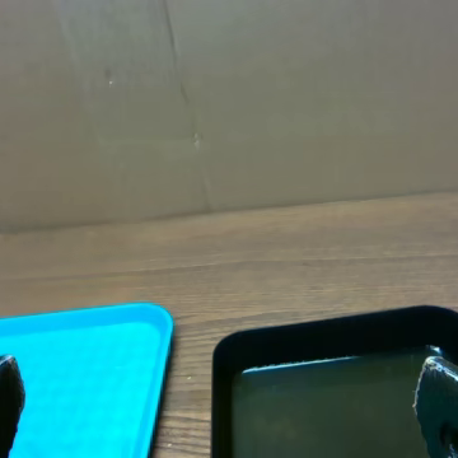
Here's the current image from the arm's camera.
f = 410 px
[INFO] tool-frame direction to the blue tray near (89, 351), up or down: down
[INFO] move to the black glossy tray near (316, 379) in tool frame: 75 mm right / 167 mm down / 169 mm forward
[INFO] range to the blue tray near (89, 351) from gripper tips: 339 mm
